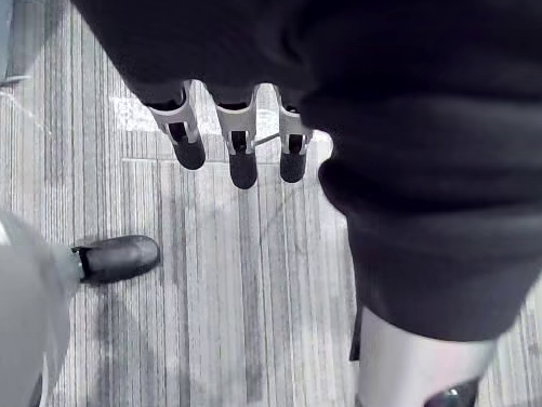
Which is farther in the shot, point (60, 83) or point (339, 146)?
point (60, 83)

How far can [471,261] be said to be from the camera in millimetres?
64

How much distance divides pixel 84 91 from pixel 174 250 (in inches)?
12.37

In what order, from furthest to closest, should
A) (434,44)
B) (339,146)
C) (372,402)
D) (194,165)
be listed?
(194,165) > (372,402) > (339,146) > (434,44)

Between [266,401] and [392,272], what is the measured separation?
64.5cm

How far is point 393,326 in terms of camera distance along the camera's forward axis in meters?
0.082

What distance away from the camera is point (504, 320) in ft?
0.241

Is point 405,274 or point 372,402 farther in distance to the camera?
point 372,402

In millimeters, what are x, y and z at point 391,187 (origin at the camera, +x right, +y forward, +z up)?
(24, 65, 3)

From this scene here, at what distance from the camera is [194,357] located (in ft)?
1.918

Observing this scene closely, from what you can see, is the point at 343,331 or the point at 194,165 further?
the point at 343,331

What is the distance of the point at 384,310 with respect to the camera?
82 mm

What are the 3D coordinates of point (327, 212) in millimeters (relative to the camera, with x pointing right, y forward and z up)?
(116, 675, -21)

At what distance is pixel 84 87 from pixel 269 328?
21.47 inches

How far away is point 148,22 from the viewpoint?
0.237 feet

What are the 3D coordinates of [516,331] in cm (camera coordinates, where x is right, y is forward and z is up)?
(60.2, 77.0, -31.4)

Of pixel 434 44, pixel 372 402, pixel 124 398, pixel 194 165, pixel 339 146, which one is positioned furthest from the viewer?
pixel 124 398

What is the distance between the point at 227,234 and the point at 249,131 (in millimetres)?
479

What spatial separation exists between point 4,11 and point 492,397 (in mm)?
1215

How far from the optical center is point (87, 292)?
555 millimetres

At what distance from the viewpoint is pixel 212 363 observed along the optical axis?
591mm

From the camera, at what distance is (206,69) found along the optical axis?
8.2 centimetres

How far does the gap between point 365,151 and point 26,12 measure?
0.738 m
